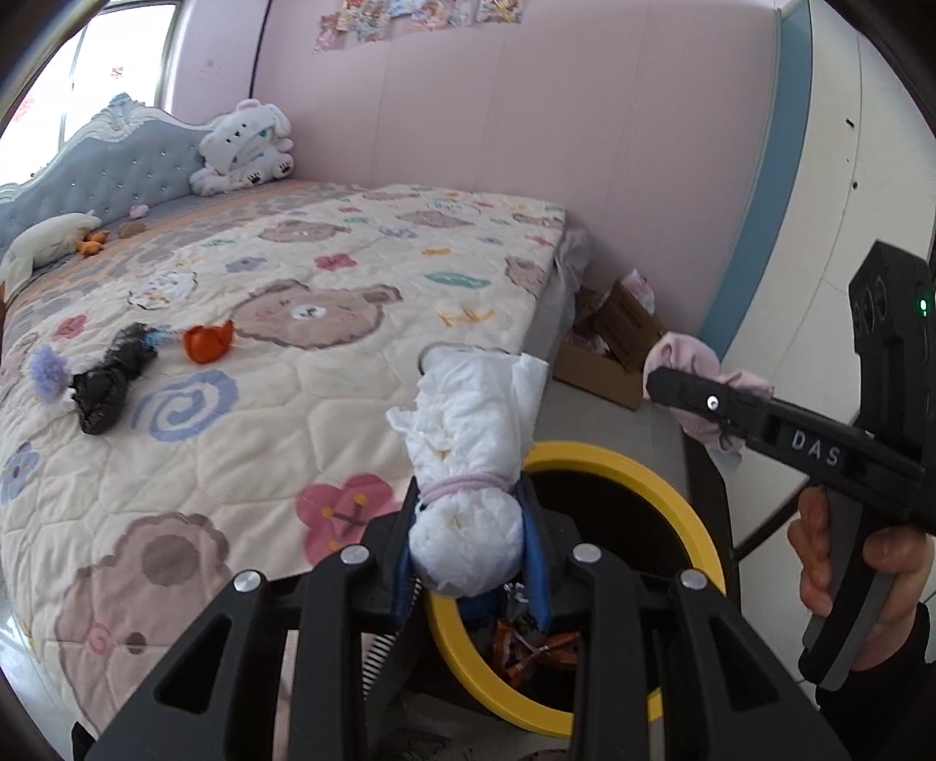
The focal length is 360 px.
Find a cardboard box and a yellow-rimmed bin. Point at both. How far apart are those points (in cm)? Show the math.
Cardboard box: pixel (580, 368), depth ≈ 139.3 cm
Yellow-rimmed bin: pixel (622, 506), depth ≈ 35.1 cm
Offset in the image plane ≈ 36.7 cm
Depth offset = 139.3 - 35.1 = 104.2 cm
Straight-line distance = sqrt(offset in the image plane^2 + depth offset^2) = sqrt(36.7^2 + 104.2^2) = 110.5 cm
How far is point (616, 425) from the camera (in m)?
1.279
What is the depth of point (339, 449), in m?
0.269
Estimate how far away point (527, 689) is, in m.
0.331
